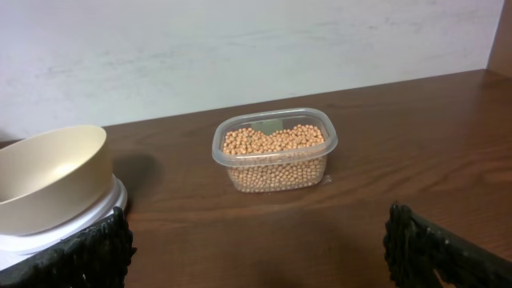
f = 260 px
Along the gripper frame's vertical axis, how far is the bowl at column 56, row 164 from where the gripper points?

11.4 cm down

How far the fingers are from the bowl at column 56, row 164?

About 40.4 cm

